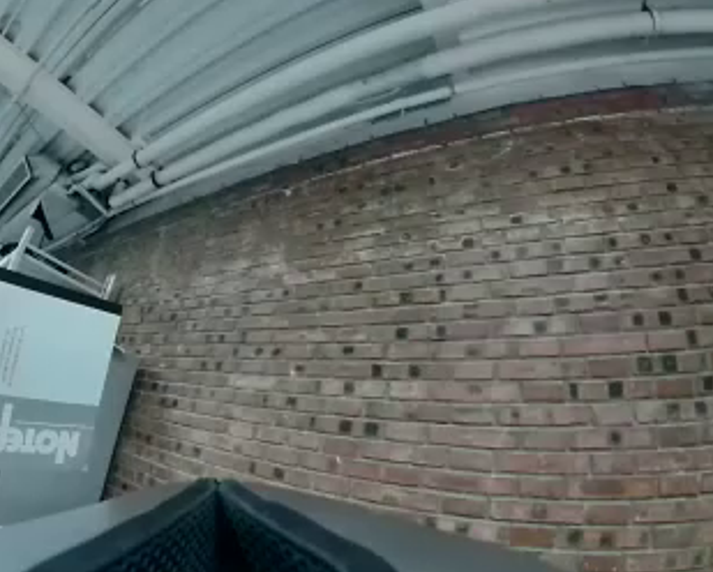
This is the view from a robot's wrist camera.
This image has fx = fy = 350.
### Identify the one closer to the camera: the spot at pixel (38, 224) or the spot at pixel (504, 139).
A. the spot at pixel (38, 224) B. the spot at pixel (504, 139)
B

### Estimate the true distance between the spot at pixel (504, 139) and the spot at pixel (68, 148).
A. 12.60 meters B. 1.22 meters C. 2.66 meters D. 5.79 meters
C

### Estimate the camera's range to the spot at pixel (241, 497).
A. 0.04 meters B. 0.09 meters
B

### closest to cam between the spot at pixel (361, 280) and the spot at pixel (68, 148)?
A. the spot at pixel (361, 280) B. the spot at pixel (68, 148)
A

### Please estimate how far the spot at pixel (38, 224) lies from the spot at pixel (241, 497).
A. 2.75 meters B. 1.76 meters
A

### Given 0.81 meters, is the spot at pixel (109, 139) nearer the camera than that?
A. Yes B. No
B

